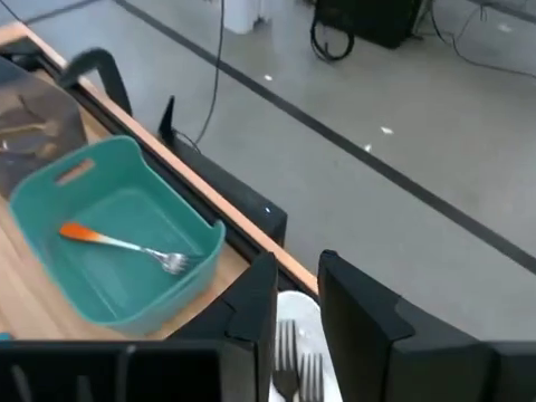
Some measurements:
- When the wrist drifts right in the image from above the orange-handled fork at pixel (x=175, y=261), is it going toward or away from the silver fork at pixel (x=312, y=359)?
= toward
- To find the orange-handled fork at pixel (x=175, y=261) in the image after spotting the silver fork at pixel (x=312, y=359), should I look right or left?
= left
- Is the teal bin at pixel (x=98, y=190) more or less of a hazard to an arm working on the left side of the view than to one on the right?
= more
